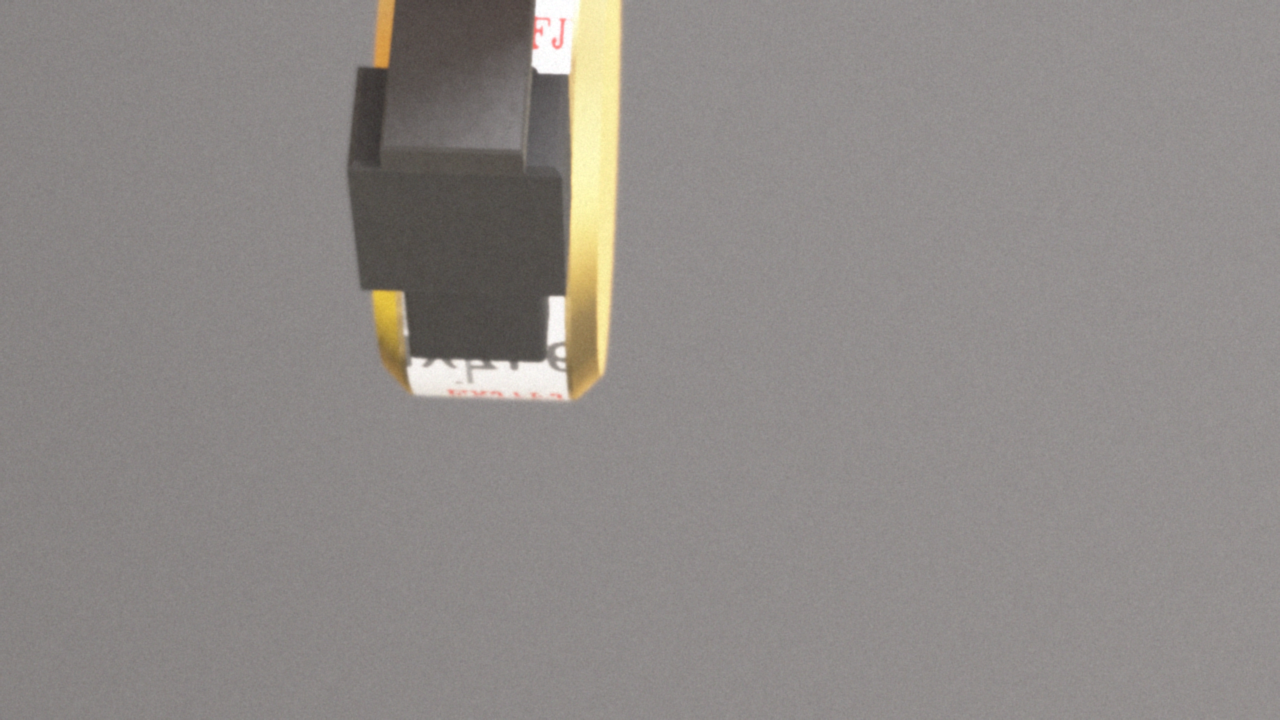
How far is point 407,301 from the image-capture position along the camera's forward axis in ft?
1.77

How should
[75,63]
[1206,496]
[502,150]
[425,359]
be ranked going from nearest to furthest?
[502,150], [425,359], [1206,496], [75,63]

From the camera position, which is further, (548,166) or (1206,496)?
(1206,496)

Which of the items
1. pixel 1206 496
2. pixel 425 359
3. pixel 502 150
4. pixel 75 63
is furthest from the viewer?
pixel 75 63

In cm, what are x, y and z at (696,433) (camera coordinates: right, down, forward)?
(1.4, 1.8, 87.9)

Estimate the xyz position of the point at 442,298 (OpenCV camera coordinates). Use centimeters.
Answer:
(-2.9, -0.9, 53.9)

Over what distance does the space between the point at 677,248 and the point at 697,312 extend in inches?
0.79

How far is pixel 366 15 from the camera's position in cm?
95.2

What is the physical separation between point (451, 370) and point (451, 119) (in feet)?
0.30

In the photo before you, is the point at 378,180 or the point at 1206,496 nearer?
the point at 378,180

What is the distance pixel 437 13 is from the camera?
500 millimetres

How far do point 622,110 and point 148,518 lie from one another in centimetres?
16.7

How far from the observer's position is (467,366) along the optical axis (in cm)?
57.3

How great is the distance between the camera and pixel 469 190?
19.54 inches

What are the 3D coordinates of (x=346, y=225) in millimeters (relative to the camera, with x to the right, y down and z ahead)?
(-74, -34, 913)

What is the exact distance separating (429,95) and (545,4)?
2.60 inches

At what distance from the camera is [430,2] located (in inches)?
19.71

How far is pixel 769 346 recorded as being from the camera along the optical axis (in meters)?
0.89

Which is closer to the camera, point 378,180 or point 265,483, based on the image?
point 378,180

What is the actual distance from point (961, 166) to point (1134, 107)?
0.162ft

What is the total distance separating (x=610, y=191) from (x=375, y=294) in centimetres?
5.8

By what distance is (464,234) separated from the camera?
1.658 ft

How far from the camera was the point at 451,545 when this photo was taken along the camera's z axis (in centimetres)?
86.1
